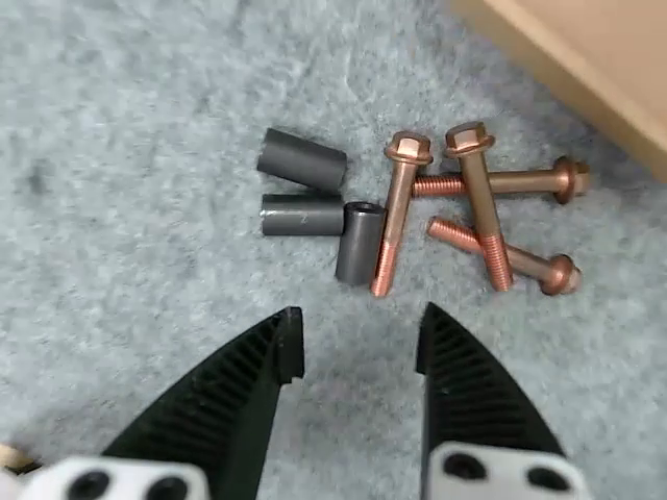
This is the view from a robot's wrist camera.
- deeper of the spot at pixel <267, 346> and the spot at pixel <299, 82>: The spot at pixel <299, 82>
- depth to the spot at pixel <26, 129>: 19 cm
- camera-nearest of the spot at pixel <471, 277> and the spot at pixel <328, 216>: The spot at pixel <328, 216>
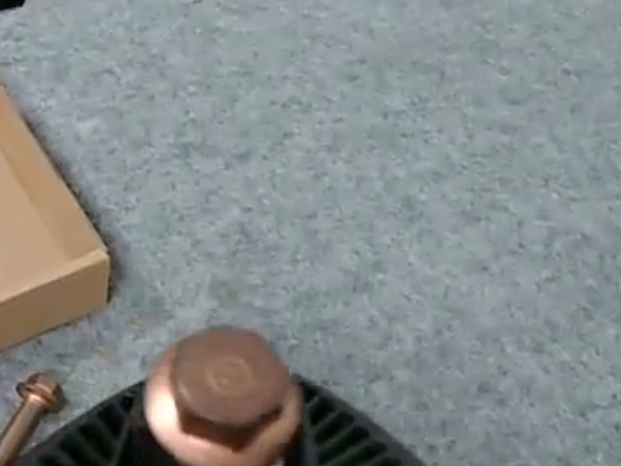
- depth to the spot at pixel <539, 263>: 46 cm
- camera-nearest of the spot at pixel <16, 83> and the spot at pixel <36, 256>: The spot at pixel <36, 256>
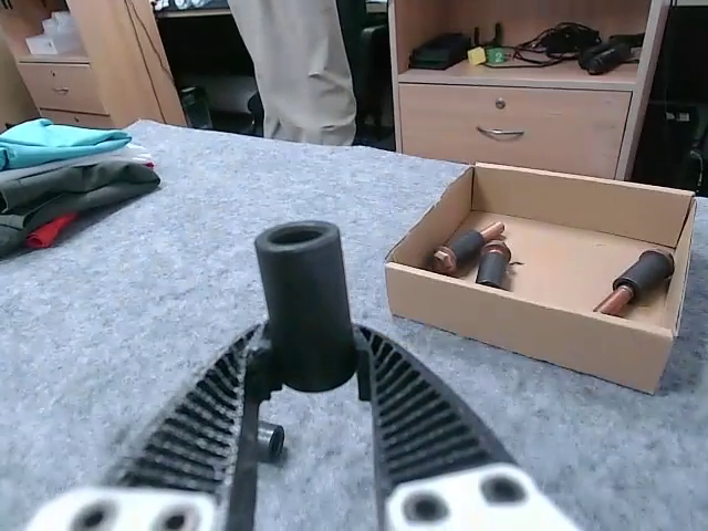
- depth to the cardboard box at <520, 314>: 26 cm
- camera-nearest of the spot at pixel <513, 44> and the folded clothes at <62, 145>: The folded clothes at <62, 145>
